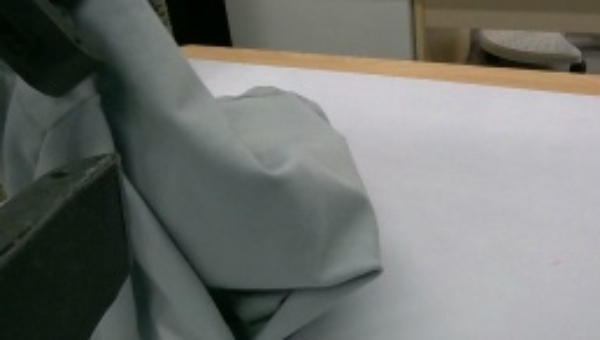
Distance, point (168, 89) to the fabric located at (217, 196), in inches? Leave out the unit.
Answer:
1.8
Say the depth of the fabric located at (217, 196). Give it in inches. Leave out the unit.
Answer:
8.1
How much further from the lens than point (115, 201) is point (168, 89), in inches? Leave out the unit.
Answer:
4.3
Can you tell how far point (450, 131) is from the camera, in inches? Leave out the unit.
Answer:
15.9
Can you measure point (115, 201) to point (98, 189), in inches? Leave out the unit.
Answer:
0.2
Where along the depth axis is point (98, 189), counting from the camera, in inches? Leave out the unit.
Answer:
3.3
Who's closer to the camera, point (517, 59) or point (63, 273)?
Answer:
point (63, 273)
How much is the distance from point (112, 19) to point (63, 273), in inches? Leave out the unit.
Answer:
5.5
